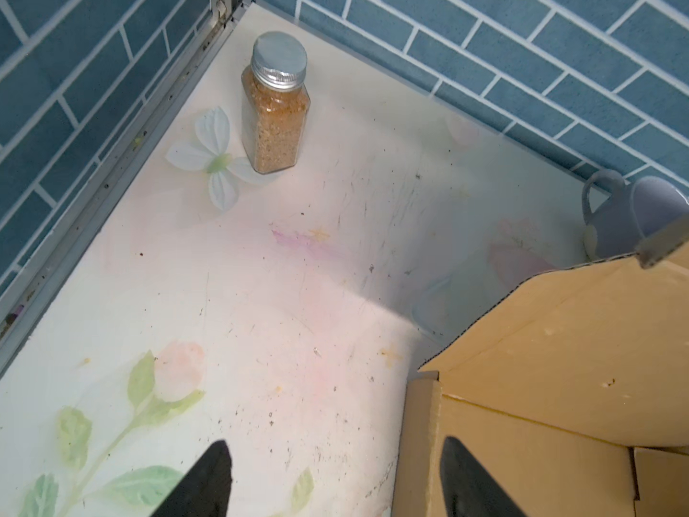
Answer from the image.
Query: From the jaws, how far left or right is the pale mug at <631, 216>?
Result: Right 345mm.
Query: How far ahead of your fingertips is the pale mug at <631, 216>, counting only the way the gripper faces?
Result: 285mm.
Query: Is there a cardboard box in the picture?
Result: Yes, there is.
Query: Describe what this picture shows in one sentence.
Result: A gripper's dark fingers reach over a white, flower-patterned surface holding a glass jar with a silver cap, a pale mug and an open cardboard box, with blue brick-patterned walls behind.
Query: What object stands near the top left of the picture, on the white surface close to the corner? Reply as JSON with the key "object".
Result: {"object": "glass jar of brownish granules"}
